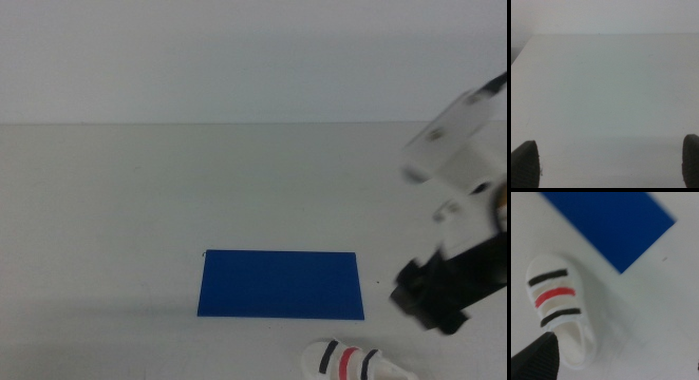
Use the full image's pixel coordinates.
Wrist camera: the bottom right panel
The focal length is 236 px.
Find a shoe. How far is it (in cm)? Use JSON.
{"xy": [557, 311], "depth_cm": 21.7}
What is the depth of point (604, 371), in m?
0.274
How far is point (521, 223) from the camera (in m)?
0.264
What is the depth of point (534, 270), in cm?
26.0
